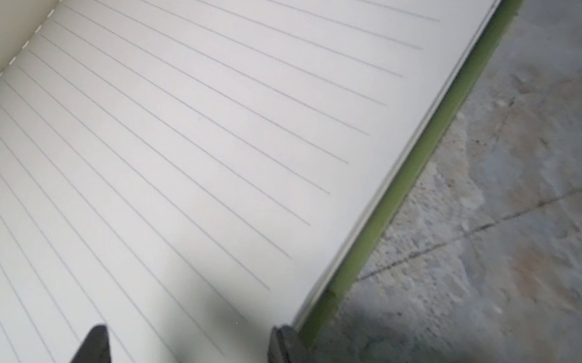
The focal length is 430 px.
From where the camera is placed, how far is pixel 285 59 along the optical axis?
0.462ft

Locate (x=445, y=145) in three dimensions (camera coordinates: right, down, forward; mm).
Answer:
(38, -10, 125)

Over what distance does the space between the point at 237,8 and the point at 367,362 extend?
4.30 inches

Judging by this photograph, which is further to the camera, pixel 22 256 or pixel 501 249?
pixel 22 256

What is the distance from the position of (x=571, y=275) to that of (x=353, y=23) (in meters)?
0.08

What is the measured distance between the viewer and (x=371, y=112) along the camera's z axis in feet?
0.43

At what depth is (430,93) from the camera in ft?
0.42

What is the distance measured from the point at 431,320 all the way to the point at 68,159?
4.76 inches

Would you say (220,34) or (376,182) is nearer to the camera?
(376,182)

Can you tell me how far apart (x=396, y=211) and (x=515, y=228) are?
0.02 m

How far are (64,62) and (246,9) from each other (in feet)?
0.27

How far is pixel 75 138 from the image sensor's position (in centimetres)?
15.1

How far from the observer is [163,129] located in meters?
0.14

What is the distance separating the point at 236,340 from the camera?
0.395 ft

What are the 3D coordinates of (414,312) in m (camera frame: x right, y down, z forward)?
(0.026, 0.027, 0.116)

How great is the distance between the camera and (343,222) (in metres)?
0.12

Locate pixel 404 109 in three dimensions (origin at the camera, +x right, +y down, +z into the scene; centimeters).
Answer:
(2.9, -1.9, 12.9)

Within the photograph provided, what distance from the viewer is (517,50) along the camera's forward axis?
129mm

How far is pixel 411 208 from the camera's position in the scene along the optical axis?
0.402 ft

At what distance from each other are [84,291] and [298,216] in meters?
0.07

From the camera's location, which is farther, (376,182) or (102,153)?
(102,153)
